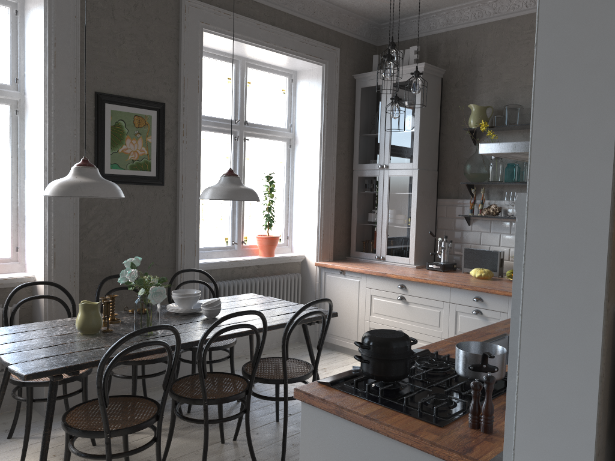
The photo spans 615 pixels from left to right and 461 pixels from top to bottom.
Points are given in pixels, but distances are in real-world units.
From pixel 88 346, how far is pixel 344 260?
3.17 meters

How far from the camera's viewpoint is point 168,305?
134 inches

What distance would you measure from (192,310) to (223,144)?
20.3 feet

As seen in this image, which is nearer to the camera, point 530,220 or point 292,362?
point 530,220

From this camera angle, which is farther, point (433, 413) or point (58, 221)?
point (58, 221)

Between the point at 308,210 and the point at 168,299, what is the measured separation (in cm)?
190

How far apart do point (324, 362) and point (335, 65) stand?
287 centimetres

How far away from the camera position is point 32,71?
352cm

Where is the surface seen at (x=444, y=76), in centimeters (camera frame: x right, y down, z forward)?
(112, -151, 520)

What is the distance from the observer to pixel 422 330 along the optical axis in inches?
174

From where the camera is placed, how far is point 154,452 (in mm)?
3049

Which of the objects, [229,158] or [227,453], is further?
[229,158]

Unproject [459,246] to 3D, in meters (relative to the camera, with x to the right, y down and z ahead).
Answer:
(1.23, 0.15, 5.09)

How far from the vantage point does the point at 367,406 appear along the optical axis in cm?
163

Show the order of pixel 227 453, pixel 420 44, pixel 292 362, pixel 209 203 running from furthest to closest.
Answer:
pixel 209 203 > pixel 420 44 > pixel 292 362 > pixel 227 453

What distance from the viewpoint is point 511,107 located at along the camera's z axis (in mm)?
4533

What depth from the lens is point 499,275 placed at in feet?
15.0

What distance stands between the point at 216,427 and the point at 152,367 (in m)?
0.92

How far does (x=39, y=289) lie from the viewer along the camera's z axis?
138 inches

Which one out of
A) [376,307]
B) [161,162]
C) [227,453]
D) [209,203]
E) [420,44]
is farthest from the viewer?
[209,203]

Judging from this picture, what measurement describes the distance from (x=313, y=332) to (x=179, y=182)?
210 centimetres

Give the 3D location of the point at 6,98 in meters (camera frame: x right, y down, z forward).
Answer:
(-2.18, -0.89, 3.57)

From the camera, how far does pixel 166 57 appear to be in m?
3.97
